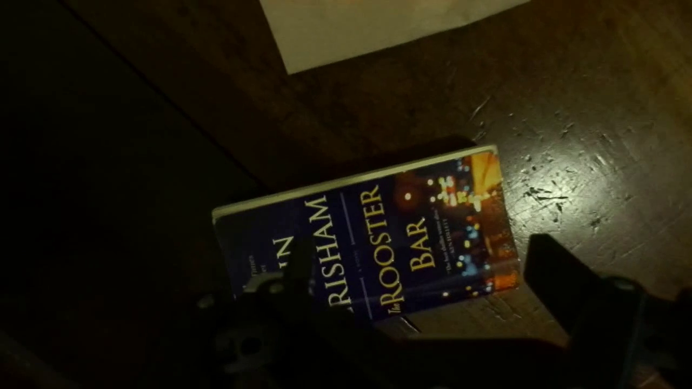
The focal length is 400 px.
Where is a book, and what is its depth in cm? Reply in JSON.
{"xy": [372, 232], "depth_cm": 26.1}
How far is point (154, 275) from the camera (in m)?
0.289
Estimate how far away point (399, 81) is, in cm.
27.4
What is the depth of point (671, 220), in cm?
29.7
